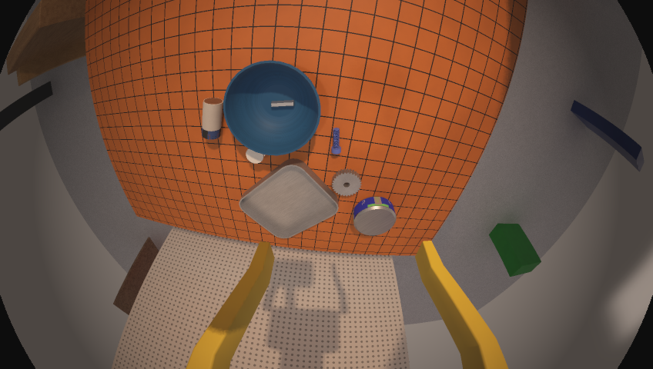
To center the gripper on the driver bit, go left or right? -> left
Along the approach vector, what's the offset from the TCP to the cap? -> 8.5 inches
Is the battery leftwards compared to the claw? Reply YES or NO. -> YES
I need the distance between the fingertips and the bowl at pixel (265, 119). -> 10.4 inches
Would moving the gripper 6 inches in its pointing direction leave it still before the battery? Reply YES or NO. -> YES
